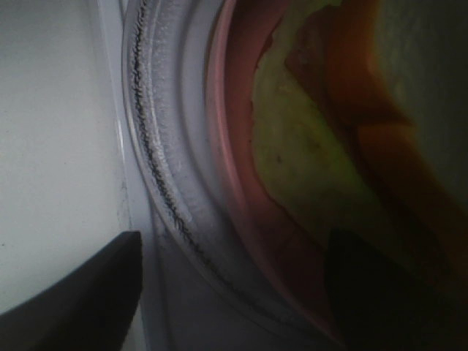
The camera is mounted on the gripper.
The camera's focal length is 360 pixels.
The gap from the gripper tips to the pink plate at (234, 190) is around 0.022 m.
